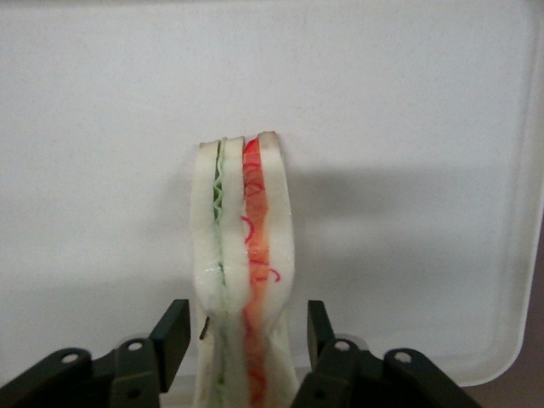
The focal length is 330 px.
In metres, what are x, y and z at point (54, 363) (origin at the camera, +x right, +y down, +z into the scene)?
(-0.068, 0.048, 0.102)

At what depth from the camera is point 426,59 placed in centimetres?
19.1

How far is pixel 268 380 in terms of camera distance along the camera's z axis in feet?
0.480

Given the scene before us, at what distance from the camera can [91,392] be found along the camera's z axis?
101 millimetres

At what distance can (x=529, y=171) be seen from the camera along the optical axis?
210 mm

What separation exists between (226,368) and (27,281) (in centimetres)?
15.6

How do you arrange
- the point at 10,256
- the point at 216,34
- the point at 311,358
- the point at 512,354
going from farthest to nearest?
the point at 512,354
the point at 10,256
the point at 216,34
the point at 311,358

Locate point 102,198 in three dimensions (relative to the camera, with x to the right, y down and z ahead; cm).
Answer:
(-10.6, -0.6, 20.2)

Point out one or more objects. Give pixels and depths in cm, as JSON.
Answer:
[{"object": "sandwich", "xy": [242, 256], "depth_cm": 15.3}, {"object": "cream tray", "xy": [408, 127], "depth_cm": 20.0}]

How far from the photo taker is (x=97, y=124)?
0.629 ft

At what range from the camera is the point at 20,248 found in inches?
8.15

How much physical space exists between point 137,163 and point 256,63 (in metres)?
0.092

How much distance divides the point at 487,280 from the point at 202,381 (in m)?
0.199

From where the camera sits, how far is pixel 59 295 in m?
0.215

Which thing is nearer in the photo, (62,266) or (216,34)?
(216,34)

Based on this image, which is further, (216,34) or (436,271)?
(436,271)

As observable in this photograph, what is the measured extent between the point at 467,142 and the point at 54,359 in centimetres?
23.2

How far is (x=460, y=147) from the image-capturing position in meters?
0.204
